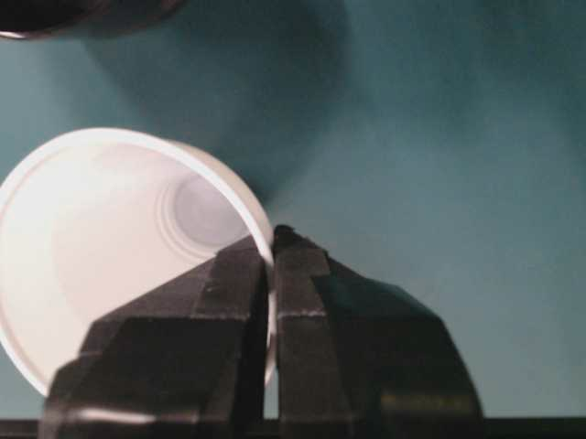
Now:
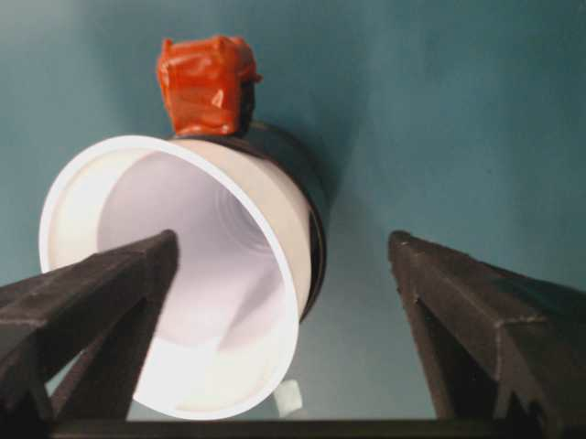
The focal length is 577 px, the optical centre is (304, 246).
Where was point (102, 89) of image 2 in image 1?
out of view
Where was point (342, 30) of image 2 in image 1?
out of view
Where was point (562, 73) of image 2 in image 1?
out of view
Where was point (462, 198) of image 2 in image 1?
out of view
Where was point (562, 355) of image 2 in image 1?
on the gripper
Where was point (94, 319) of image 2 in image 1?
on the gripper
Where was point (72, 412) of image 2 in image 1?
on the gripper
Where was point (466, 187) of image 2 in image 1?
out of view
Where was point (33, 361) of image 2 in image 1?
on the gripper
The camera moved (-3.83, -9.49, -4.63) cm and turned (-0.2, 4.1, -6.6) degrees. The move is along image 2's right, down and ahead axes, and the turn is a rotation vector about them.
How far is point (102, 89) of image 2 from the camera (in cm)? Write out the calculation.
In image 1: out of view, so can't triangulate
Estimated depth ≈ 22.6 cm
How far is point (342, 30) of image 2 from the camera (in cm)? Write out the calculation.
In image 1: out of view, so can't triangulate
Estimated depth ≈ 21.3 cm
